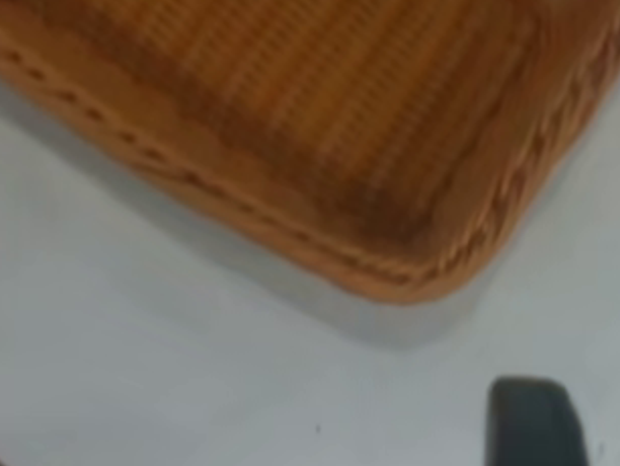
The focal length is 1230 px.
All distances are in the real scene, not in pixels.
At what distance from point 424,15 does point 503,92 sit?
0.05 m

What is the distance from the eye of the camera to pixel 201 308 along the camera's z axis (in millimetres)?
500

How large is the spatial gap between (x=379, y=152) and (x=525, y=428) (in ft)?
1.28

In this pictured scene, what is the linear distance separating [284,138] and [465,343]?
0.11 m

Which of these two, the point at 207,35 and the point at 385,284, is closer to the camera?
the point at 385,284

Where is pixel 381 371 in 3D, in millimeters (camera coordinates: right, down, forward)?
(29, 55, 494)

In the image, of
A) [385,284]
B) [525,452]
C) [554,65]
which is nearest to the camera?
[525,452]

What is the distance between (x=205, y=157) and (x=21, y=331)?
0.10 m

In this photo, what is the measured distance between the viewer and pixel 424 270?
0.40m

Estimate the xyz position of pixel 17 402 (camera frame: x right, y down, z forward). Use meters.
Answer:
(-0.115, 0.066, 0.492)

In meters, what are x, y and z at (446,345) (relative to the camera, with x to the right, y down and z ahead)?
(0.055, 0.045, 0.496)

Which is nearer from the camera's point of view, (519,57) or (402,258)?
(402,258)

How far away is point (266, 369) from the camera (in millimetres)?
494

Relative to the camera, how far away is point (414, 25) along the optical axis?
51.3 cm

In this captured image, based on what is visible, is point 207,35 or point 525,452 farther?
point 207,35

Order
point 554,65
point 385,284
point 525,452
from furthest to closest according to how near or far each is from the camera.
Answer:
point 554,65 > point 385,284 > point 525,452

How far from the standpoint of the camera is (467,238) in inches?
15.90

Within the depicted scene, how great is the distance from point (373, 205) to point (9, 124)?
0.518 feet

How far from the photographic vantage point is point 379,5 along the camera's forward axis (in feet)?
1.69

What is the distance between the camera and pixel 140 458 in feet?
1.60

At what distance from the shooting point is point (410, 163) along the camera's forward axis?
50.0 cm

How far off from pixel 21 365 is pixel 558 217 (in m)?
0.23

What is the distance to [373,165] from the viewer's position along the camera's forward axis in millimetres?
500
